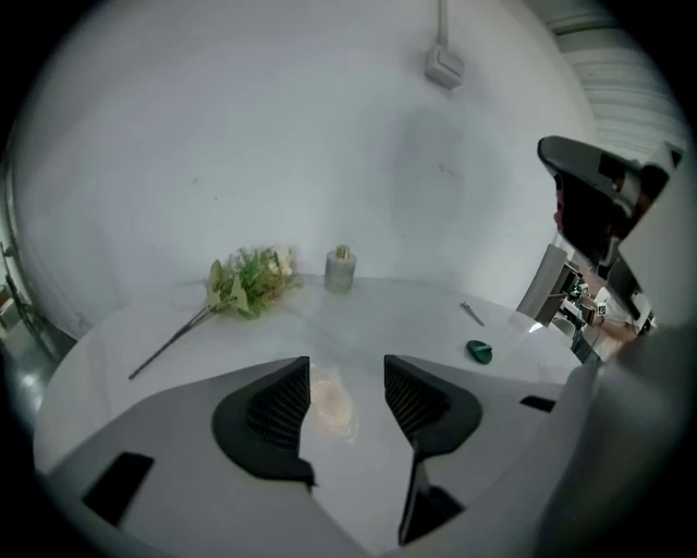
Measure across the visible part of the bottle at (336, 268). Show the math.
Physical span ≈ 6.0 cm
Edge pixels: (326, 267), (354, 270)
Apparent span = √((354 − 326)² + (270 − 267)²) = 28 px
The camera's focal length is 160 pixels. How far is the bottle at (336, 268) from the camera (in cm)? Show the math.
Depth = focal length × physical span / apparent span = 160 × 6.0 / 28 = 34.3 cm
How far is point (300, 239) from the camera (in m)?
0.36
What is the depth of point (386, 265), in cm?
43.1
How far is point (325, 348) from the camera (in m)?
0.23
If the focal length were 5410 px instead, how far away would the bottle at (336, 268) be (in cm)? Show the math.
Depth = focal length × physical span / apparent span = 5410 × 6.0 / 28 = 1159.3 cm
